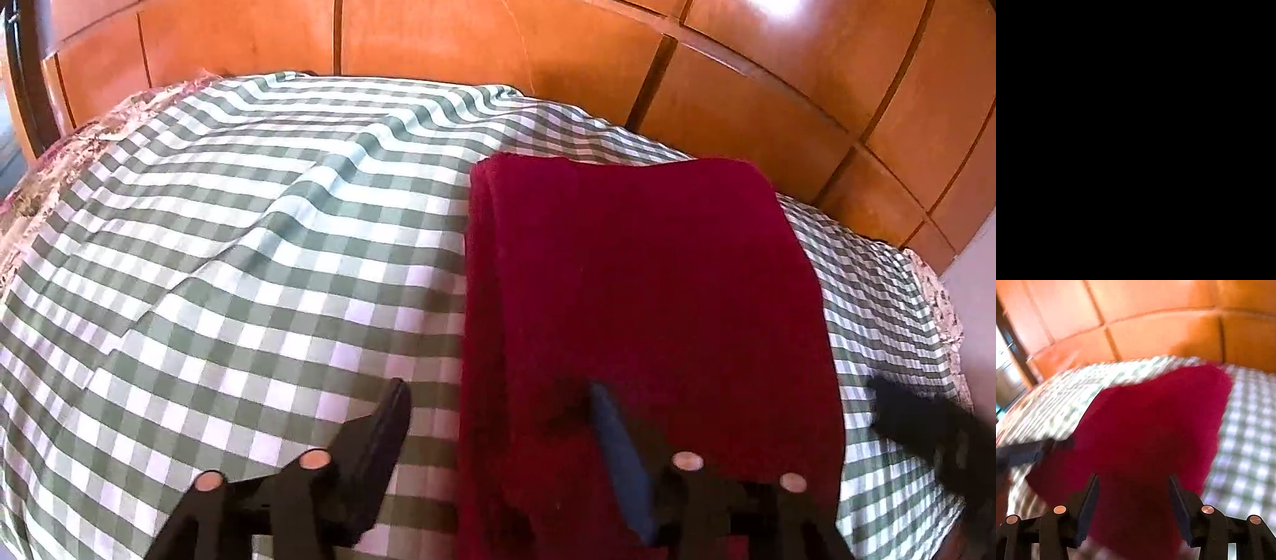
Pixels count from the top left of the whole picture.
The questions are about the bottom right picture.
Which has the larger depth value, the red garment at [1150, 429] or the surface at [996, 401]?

surface at [996, 401]

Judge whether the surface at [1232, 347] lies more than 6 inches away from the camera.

yes

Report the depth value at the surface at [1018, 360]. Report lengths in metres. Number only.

1.196

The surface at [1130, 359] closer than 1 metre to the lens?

yes

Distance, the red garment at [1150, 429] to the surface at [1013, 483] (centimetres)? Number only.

32.4

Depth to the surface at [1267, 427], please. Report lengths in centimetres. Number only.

18.7

